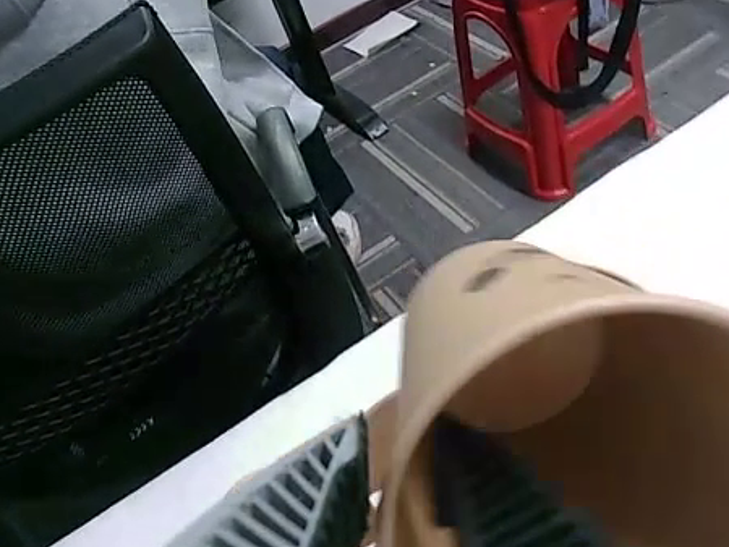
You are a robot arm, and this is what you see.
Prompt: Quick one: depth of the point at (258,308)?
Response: 0.692 metres

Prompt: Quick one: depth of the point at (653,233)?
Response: 0.389 metres

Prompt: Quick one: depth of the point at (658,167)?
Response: 0.416 metres

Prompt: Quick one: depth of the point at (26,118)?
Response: 0.466 metres

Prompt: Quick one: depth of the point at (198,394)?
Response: 0.713 metres

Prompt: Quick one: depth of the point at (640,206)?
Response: 0.403 metres

